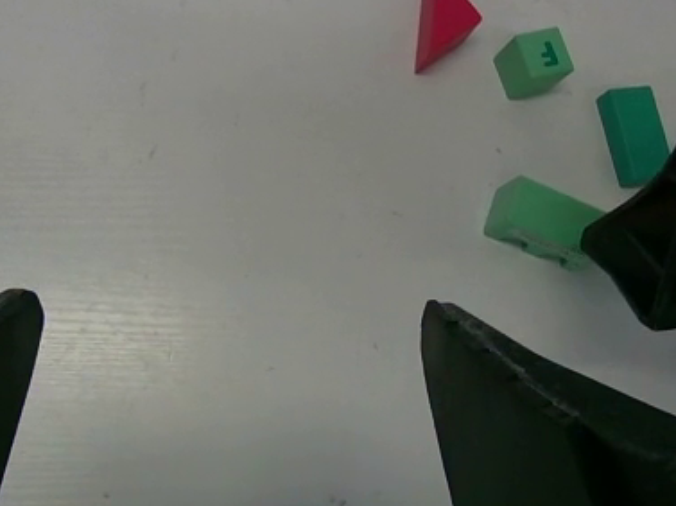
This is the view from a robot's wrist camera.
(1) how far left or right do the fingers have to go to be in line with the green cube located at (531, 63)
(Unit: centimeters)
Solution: 16 centimeters right.
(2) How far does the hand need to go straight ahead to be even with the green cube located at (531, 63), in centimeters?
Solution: 25 centimeters.
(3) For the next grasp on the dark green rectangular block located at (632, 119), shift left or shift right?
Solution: Right.
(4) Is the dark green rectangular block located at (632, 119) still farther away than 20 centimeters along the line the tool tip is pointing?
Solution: Yes.
